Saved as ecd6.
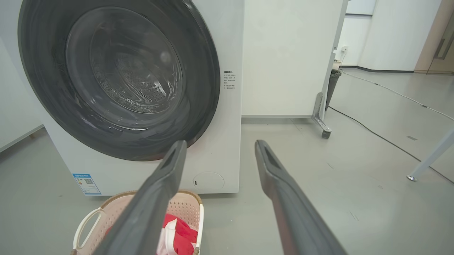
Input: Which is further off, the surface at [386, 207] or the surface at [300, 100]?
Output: the surface at [300, 100]
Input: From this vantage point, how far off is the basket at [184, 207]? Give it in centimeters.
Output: ~52.7 centimeters
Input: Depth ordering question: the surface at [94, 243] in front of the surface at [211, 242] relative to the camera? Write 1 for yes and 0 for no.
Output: 1
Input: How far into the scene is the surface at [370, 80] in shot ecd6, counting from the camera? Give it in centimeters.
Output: ~223.8 centimeters
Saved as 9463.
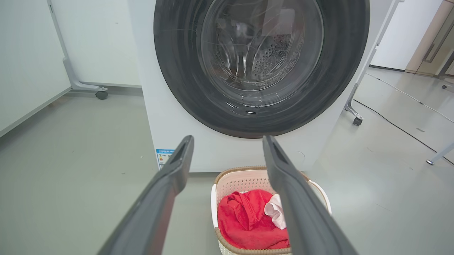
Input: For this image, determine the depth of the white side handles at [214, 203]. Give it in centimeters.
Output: ~43.6 centimeters
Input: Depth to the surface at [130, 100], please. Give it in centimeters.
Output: ~112.2 centimeters
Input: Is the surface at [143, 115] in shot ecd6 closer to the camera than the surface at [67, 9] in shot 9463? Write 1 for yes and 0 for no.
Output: 1
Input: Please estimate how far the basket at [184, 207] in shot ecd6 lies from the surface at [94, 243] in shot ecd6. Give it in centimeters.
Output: ~23.8 centimeters
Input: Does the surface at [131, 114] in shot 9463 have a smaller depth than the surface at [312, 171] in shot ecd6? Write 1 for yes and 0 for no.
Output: 0
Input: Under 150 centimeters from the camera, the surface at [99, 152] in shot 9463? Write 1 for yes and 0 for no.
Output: 1
